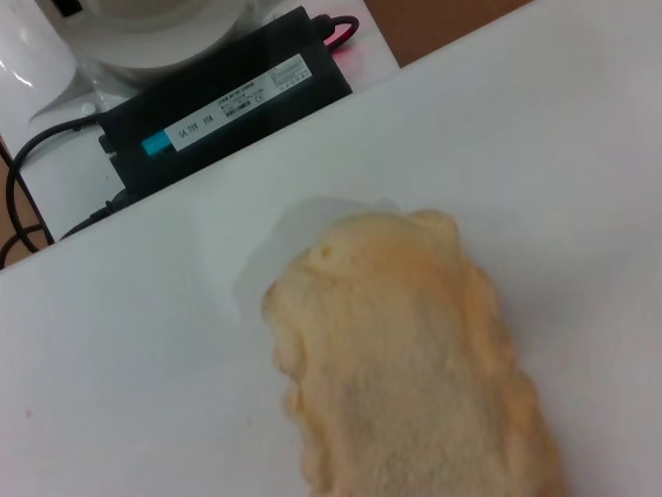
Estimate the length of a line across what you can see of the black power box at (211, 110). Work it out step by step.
True size ≈ 22.6 cm
Endpoints: (112, 163), (326, 49)
Size in the image = √((326 − 112)² + (163 − 49)²) = 242 px
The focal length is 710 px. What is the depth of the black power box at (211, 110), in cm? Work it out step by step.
Depth = focal length × true size / size in the image = 710 × 22.6 / 242 = 66.3 cm
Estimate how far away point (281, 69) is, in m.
0.66
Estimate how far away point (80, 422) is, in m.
0.20
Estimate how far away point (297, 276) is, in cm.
18.7
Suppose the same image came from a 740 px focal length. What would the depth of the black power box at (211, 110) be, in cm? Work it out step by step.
Depth = focal length × true size / size in the image = 740 × 22.6 / 242 = 69.1 cm
